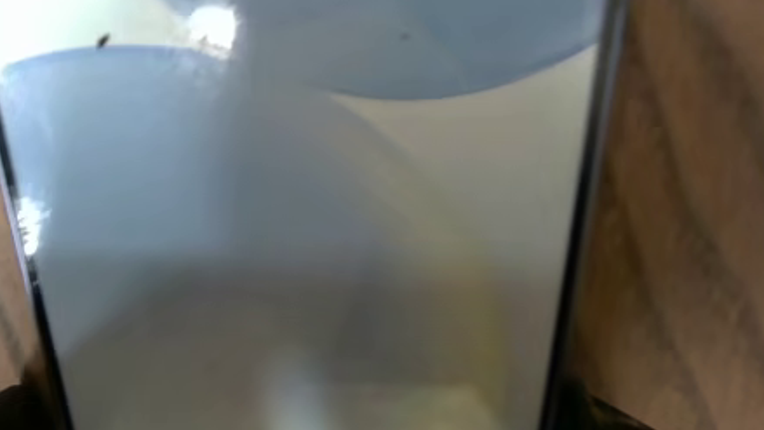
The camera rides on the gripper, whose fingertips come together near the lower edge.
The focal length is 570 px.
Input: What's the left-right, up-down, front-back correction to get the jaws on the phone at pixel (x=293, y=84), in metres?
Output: 0.000 left; 0.056 up; 0.001 back
